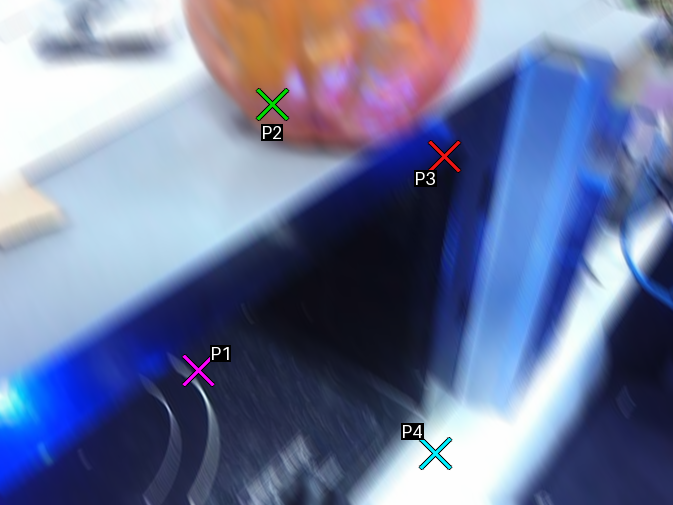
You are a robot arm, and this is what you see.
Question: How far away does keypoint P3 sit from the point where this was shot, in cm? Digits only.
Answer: 21.9

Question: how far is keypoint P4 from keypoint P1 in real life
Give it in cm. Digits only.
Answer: 15.9

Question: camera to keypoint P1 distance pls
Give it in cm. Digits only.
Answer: 38.3

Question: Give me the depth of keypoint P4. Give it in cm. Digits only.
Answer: 36.4

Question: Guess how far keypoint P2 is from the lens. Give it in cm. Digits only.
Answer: 14.8

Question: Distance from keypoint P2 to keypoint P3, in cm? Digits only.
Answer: 9.1

